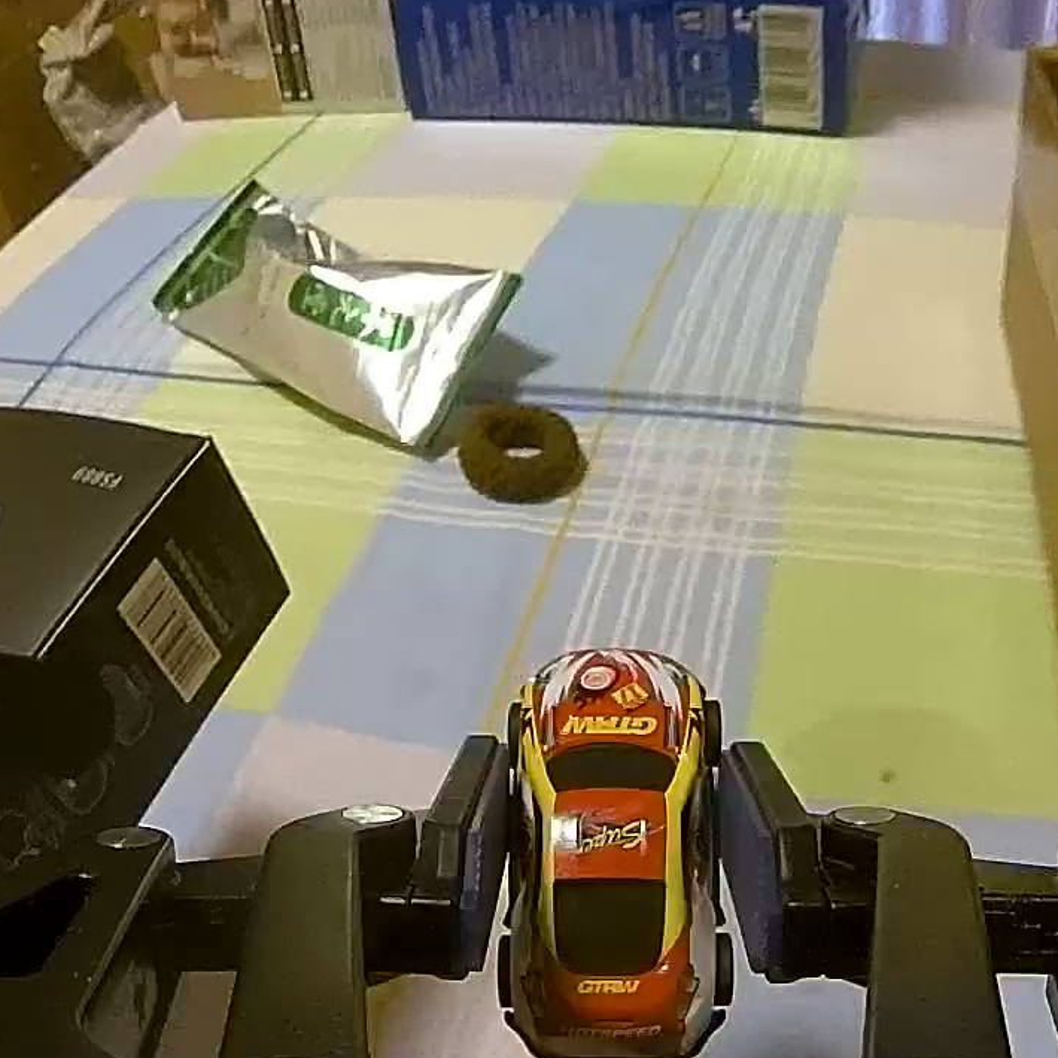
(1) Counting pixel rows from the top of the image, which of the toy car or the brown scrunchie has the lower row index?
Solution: the brown scrunchie
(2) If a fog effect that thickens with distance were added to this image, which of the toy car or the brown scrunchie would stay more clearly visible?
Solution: the toy car
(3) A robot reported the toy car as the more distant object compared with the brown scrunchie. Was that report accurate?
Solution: no
